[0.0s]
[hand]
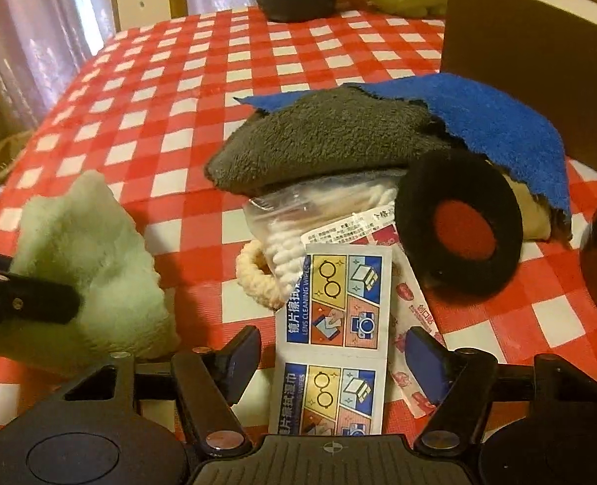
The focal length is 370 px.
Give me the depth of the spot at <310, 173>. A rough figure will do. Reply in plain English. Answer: 20 centimetres, roughly.
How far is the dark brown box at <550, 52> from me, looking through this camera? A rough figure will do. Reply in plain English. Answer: Around 20 centimetres.
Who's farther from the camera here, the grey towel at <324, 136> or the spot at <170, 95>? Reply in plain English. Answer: The spot at <170, 95> is more distant.
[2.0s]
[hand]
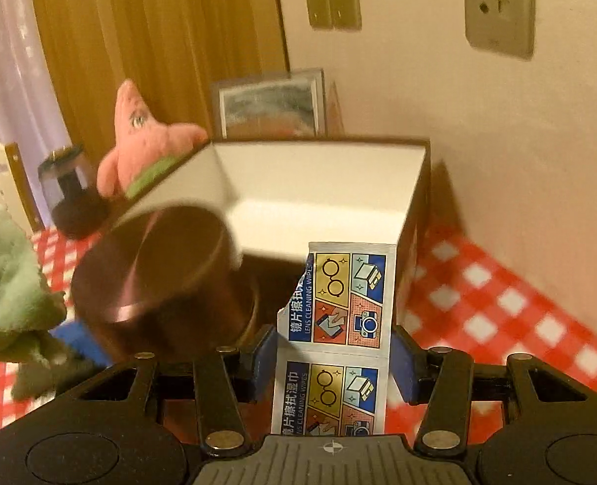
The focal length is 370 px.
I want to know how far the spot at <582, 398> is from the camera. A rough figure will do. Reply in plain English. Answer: Depth: 6 centimetres.
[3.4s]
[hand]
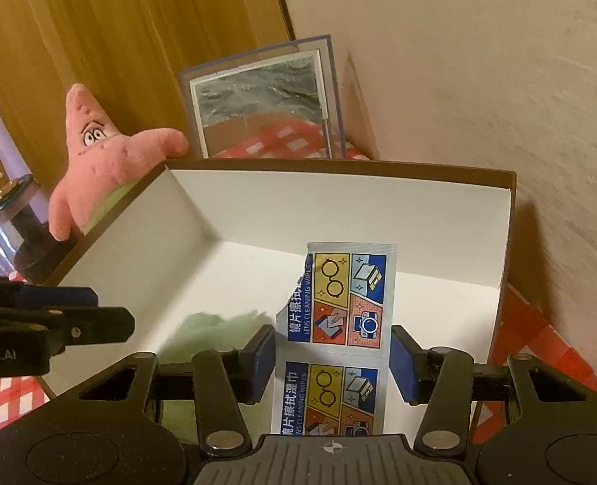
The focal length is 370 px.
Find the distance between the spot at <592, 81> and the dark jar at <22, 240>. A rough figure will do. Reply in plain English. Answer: About 69 centimetres apart.
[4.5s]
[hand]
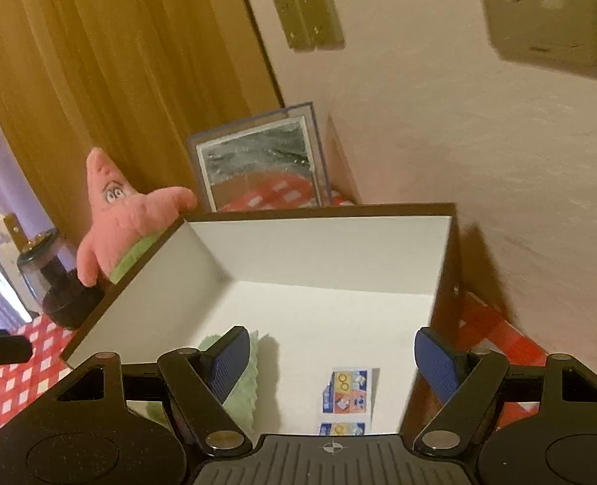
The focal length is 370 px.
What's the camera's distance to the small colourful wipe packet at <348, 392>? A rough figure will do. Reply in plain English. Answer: The small colourful wipe packet at <348, 392> sits about 31 centimetres away.
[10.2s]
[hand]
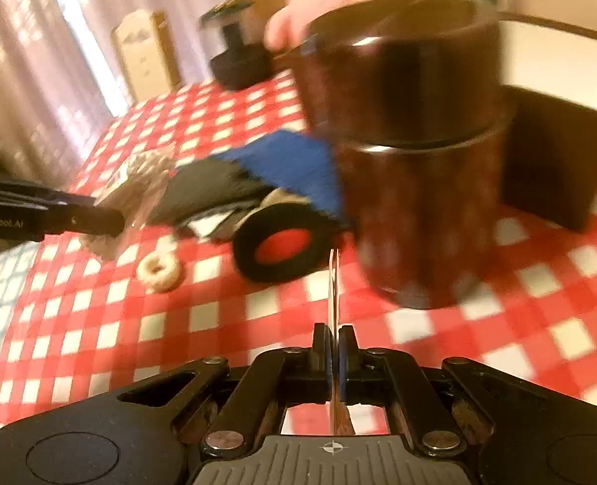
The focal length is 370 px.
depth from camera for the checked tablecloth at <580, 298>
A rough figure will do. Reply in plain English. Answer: Roughly 21 centimetres.
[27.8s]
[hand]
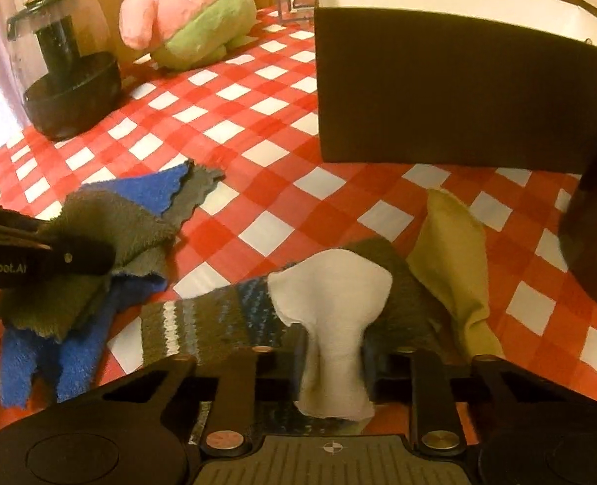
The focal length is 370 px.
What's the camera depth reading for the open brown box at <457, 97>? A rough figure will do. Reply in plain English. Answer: The open brown box at <457, 97> sits about 21 centimetres away.
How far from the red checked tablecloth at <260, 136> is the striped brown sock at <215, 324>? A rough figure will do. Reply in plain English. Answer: approx 18 centimetres
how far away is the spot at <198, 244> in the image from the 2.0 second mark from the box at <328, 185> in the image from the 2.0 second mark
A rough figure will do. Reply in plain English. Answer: I get 36 centimetres.
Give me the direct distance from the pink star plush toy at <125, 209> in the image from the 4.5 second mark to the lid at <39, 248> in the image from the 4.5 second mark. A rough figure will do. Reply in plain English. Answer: Straight line: 17 centimetres.
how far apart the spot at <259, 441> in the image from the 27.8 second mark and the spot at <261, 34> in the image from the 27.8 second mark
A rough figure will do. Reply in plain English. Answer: ~52 centimetres
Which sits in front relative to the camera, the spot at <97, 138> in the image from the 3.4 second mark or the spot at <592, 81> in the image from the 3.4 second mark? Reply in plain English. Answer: The spot at <592, 81> in the image from the 3.4 second mark is in front.
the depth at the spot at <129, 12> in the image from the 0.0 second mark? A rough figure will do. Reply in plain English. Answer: It's 89 centimetres away.
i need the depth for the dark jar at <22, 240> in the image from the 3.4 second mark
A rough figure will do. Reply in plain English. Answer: It's 47 centimetres away.
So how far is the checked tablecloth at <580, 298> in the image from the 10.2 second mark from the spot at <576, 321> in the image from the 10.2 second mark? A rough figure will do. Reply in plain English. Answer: 2 centimetres or so.
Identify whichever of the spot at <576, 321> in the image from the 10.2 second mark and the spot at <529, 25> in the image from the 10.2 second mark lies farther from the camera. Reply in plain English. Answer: The spot at <529, 25> in the image from the 10.2 second mark is the farther one.
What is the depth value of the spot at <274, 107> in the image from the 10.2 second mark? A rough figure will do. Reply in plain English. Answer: Somewhere near 54 centimetres.
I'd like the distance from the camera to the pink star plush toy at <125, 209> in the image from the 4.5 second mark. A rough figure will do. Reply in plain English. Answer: That's 53 centimetres.
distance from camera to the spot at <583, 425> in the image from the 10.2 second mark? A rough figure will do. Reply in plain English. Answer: About 5 centimetres from the camera.
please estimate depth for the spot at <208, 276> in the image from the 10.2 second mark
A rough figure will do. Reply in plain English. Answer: About 33 centimetres from the camera.
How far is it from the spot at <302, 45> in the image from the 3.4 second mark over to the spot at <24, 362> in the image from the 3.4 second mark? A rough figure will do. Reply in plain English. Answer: About 41 centimetres apart.
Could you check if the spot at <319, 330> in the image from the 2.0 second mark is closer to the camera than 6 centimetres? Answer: No.
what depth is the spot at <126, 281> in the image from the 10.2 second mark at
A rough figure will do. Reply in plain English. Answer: It's about 36 centimetres away.
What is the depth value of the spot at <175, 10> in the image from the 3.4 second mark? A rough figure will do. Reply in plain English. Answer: About 46 centimetres.
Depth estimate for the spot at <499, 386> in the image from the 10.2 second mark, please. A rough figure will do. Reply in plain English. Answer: 7 centimetres or so.
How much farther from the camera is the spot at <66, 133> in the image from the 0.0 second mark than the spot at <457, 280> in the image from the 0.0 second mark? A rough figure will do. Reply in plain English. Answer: The gap is 17 centimetres.
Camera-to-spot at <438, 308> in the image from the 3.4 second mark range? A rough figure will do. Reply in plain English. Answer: About 28 centimetres.
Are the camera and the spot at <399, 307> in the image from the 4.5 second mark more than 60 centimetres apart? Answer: No.
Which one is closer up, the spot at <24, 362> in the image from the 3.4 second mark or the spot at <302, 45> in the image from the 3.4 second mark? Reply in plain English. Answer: The spot at <24, 362> in the image from the 3.4 second mark is nearer.
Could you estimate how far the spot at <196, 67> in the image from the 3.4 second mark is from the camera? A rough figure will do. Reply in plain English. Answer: 44 centimetres, roughly.
